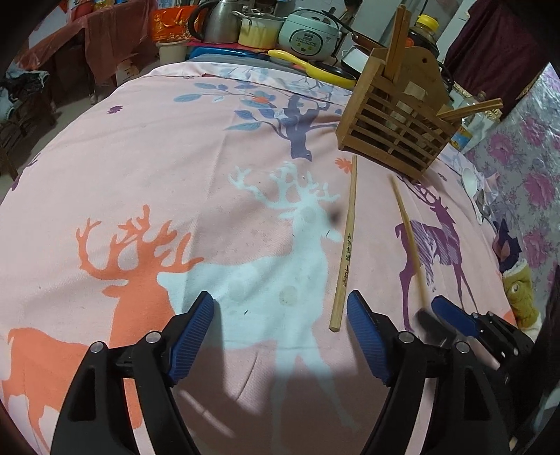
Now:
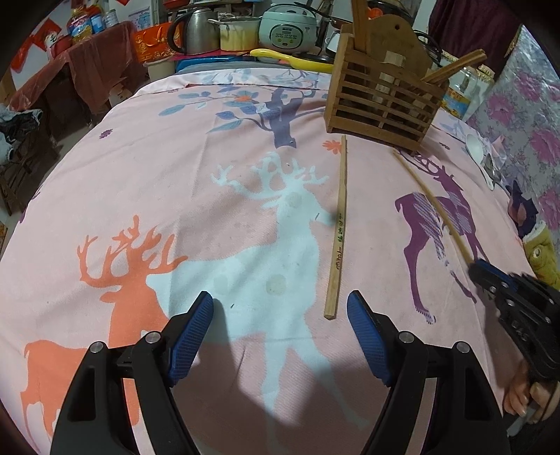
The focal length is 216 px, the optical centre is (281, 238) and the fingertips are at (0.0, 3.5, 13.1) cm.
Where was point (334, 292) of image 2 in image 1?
[340, 307]
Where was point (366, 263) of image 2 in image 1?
[367, 283]
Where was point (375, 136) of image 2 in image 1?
[382, 160]
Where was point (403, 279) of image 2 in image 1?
[396, 300]
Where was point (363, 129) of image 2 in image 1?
[372, 152]
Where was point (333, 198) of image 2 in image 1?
[342, 217]
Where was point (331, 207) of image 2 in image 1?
[340, 226]
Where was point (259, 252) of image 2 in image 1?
[274, 262]
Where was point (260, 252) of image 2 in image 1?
[276, 263]
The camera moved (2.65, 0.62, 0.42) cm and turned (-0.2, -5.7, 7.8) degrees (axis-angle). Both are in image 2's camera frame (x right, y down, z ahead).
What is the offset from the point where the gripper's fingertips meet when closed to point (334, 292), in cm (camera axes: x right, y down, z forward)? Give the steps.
Same point in image 1: (340, 307)
Lens distortion: small
With the camera's turn undone = (340, 307) rotated by (0.2, 5.7, -7.8) degrees = (373, 298)
Parallax in x = 373 - 334 = 39 px
Pixels from centre = 373 - 281 = 92 px
Depth = (focal length · move right - pixels from centre · move ahead) / parallax = (216 · 2.65 - 92 · 0.42) / 39 = (572.4 - 38.64) / 39 = 533.76 / 39 = 13.7 cm
Right of the camera ≈ 3.6 cm
Down from the camera ≈ 3.6 cm
From the fingertips = (right, down, depth) - fingertips = (3.6, 3.6, 13.7) - (0.0, 3.5, 13.1) = (3.6, 0.1, 0.6) cm
If I closed now, would that point be between the fingertips? maybe
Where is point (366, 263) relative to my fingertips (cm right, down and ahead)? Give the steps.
Same point in image 1: (367, 283)
Lens distortion: small
With the camera's turn undone = (367, 283) rotated by (0.2, 5.7, -7.8) degrees = (399, 270)
Parallax in x = 399 - 366 = 33 px
Pixels from centre = 399 - 281 = 118 px
Depth = (focal length · move right - pixels from centre · move ahead) / parallax = (216 · 2.65 - 118 · 0.42) / 33 = (572.4 - 49.56) / 33 = 522.84 / 33 = 15.8 cm
Right of the camera ≈ 6.7 cm
Down from the camera ≈ 2.0 cm
From the fingertips = (right, down, depth) - fingertips = (6.7, 2.0, 15.8) - (0.0, 3.5, 13.1) = (6.7, -1.5, 2.7) cm
If I closed now, would that point be between the fingertips? no
